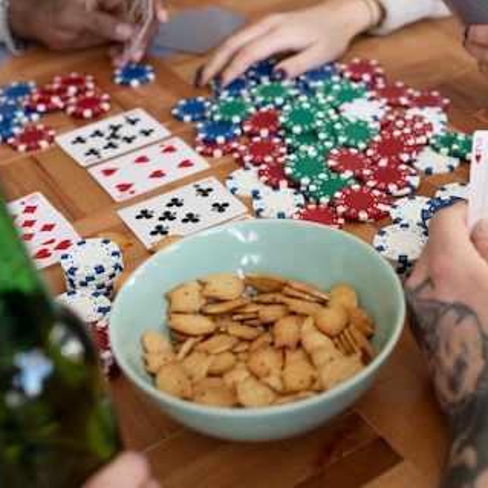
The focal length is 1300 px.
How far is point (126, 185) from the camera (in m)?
0.936
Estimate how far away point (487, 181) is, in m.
0.812
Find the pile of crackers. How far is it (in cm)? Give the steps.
Location: (256, 340)
Edges: (143, 346), (372, 331)
Size in the image = √((372 − 143)² + (346 − 331)²) = 229 px
Actual size ≈ 13.2 cm
Distance = focal length × actual size ÷ size in the image = 1300 × 13.2 ÷ 229 = 74.9 cm
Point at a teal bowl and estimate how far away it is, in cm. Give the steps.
Location: (259, 256)
Edges: (109, 335), (403, 292)
Size in the image = √((403 − 109)² + (335 − 292)²) = 297 px
Actual size ≈ 17.4 cm
Distance = focal length × actual size ÷ size in the image = 1300 × 17.4 ÷ 297 = 76.2 cm
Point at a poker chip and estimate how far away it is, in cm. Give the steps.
Location: (360, 204)
Edges: (332, 201), (389, 207)
Size in the image = √((389 − 332)² + (207 − 201)²) = 57 px
Actual size ≈ 3.9 cm
Distance = focal length × actual size ÷ size in the image = 1300 × 3.9 ÷ 57 = 88.9 cm
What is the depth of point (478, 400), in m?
0.700
